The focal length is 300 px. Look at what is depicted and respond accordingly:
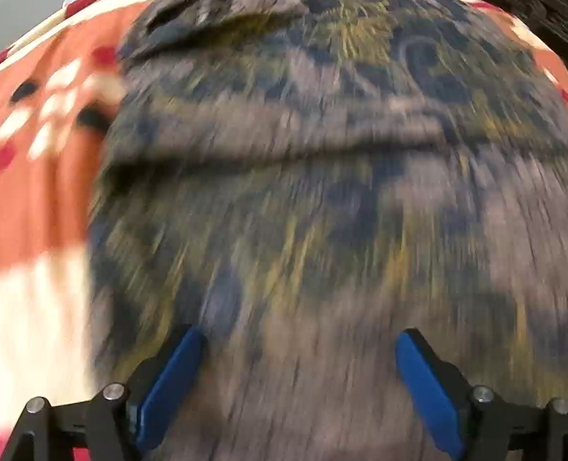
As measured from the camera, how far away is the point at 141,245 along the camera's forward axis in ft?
0.40

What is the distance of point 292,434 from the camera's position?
0.09 metres

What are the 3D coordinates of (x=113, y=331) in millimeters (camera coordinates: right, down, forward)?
(-65, 37, 97)

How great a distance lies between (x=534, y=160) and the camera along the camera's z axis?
0.16 meters

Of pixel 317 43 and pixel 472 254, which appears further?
pixel 317 43

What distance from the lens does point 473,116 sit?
6.80 inches

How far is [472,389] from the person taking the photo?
0.07 m

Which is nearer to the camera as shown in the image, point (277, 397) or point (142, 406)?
point (142, 406)

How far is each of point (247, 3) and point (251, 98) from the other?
105mm

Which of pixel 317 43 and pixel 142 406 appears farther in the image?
pixel 317 43

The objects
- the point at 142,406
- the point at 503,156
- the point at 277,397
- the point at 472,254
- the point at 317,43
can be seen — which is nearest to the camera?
the point at 142,406

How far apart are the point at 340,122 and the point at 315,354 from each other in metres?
0.13

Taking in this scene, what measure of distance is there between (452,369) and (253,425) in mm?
71

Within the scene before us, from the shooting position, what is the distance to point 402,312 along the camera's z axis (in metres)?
0.11

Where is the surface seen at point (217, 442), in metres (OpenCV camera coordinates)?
(-0.025, 0.076, 0.087)

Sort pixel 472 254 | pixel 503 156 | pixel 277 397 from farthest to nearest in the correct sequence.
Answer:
pixel 503 156 > pixel 472 254 > pixel 277 397

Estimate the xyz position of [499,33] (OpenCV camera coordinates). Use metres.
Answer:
(0.260, -0.252, 0.239)

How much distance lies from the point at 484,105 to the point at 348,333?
20.0 centimetres

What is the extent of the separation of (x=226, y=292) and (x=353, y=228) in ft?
0.20

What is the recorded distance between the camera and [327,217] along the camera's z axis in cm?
13.4

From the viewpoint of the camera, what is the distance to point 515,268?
0.391 ft

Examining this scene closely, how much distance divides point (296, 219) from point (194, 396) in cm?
8.5

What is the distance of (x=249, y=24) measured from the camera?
0.19 meters
